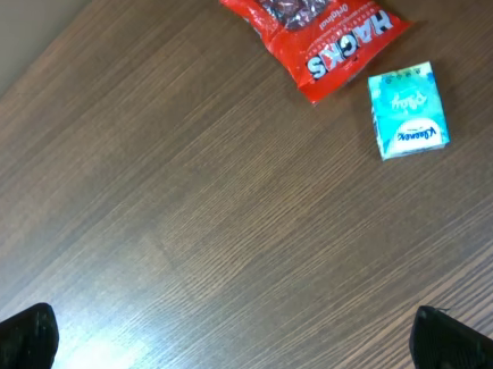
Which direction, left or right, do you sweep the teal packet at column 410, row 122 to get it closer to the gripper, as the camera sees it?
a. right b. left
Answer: b
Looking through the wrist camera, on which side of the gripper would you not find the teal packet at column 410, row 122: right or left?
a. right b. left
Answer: b
